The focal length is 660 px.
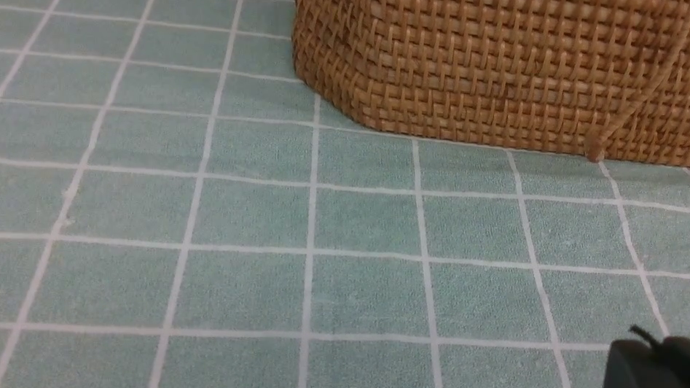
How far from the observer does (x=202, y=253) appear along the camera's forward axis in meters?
0.265

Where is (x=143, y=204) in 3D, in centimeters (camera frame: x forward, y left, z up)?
(28.2, 8.3, -0.5)

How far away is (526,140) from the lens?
32.6 cm

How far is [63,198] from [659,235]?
0.268 metres

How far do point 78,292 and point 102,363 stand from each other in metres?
0.033

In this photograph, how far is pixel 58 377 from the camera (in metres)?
0.220

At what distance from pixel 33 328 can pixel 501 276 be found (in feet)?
0.583

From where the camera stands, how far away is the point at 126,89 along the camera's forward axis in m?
0.339

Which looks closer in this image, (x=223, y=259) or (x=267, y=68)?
(x=223, y=259)

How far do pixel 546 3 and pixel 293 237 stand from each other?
144mm

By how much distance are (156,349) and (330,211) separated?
9.6cm

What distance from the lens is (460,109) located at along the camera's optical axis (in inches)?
12.34

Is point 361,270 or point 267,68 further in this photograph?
point 267,68

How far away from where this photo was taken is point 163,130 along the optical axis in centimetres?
31.9

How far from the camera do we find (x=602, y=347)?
25.2 centimetres

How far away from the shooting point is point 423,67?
297mm

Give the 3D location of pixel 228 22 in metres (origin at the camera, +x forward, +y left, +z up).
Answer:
(0.396, 0.067, 0.100)

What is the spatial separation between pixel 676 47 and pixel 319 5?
159 mm

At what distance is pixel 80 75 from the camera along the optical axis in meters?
0.343

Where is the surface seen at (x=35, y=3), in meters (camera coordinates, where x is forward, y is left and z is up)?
(0.388, 0.172, 0.106)

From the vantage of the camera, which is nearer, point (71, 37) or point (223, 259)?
point (223, 259)
